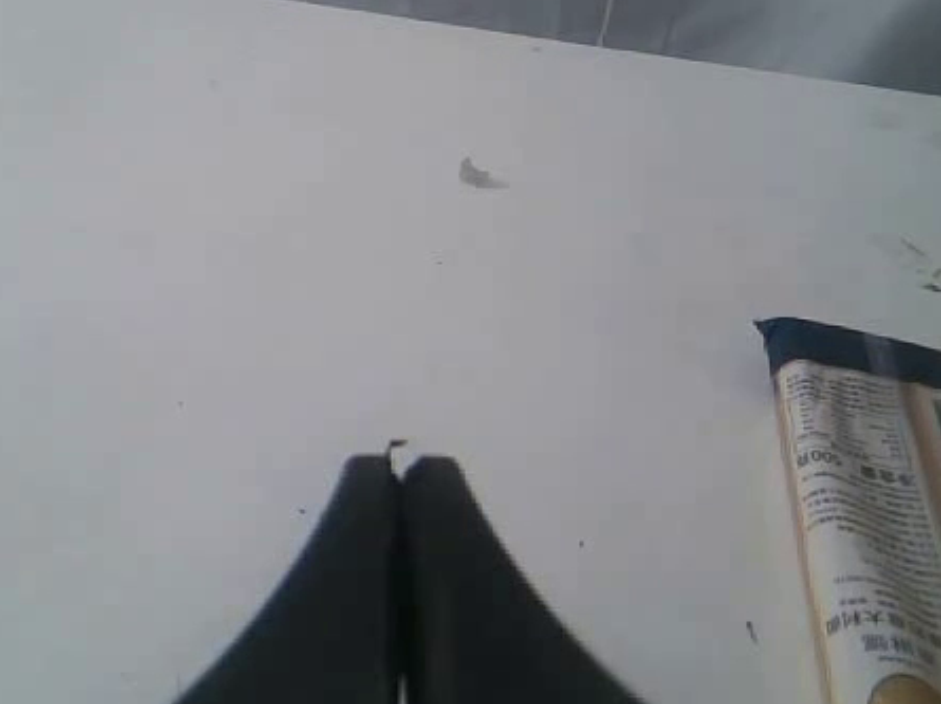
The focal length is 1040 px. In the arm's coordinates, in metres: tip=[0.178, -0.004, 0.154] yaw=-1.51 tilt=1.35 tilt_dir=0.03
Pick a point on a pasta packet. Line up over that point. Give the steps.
Pasta packet: pixel (908, 573)
Spot straight below the gripper: below the image
Error right in the image ≈ 0.173 m
Error up in the image ≈ 0.125 m
Image right, in the arm's axes = (cos(yaw), sin(yaw)) = (cos(-1.51), sin(-1.51)) = (0.061, -0.998)
Image up, in the arm's axes = (-sin(yaw), cos(yaw)) = (0.998, 0.061)
Move = error right · image right + error up · image up = 0.173 · (0.061, -0.998) + 0.125 · (0.998, 0.061) = (0.135, -0.165) m
Goal = tip + move = (0.178, -0.004) + (0.135, -0.165) = (0.313, -0.169) m
Length of the move = √(0.135² + (-0.165)²) = 0.213 m
Lined up to begin with (within 0.02 m)? 0.213 ≥ 0.02, so no
